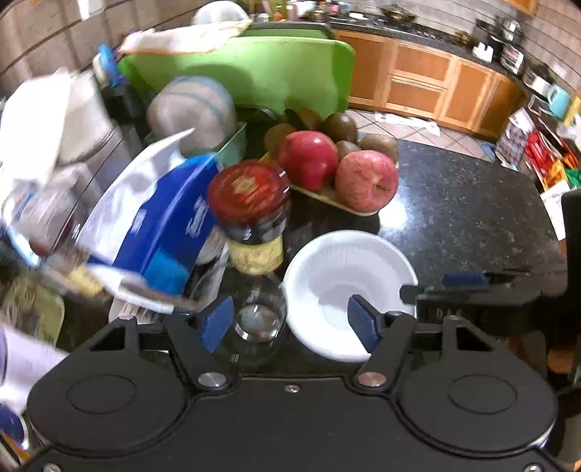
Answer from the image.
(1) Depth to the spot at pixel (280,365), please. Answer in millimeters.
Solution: 236 millimeters
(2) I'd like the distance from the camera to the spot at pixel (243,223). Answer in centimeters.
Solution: 19.0 centimeters
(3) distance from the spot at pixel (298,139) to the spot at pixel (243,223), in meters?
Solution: 0.158 meters
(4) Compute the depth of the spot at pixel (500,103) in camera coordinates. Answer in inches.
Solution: 65.1 inches
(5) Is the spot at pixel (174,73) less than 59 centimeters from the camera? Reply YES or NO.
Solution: YES
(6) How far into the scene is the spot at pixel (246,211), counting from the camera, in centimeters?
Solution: 18.9 centimeters
